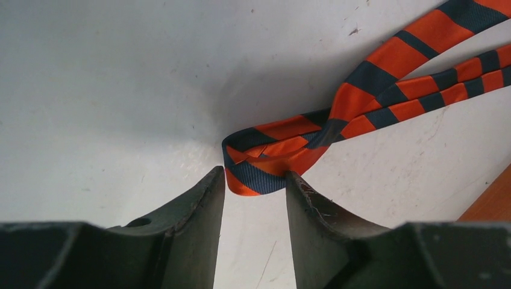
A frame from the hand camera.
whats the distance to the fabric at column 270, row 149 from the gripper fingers 1.0 inches
